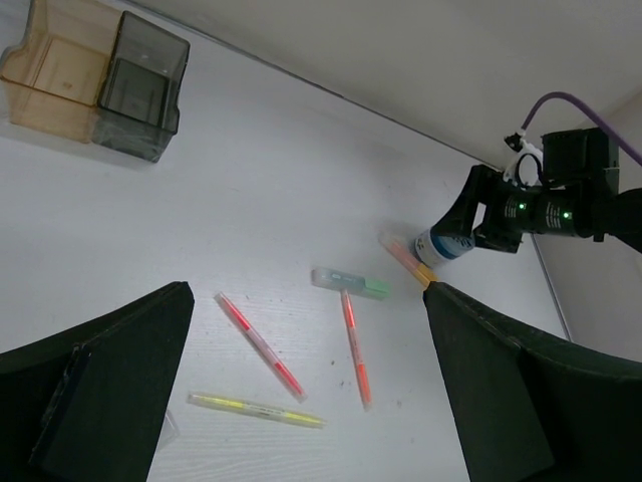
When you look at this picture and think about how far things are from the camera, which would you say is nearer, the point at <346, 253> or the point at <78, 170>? The point at <78, 170> is closest.
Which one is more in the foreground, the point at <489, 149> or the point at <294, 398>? The point at <294, 398> is closest.
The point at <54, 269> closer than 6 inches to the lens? nope
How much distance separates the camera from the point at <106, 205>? The point at <106, 205> sits about 16.6 inches away.
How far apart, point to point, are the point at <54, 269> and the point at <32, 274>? 0.7 inches
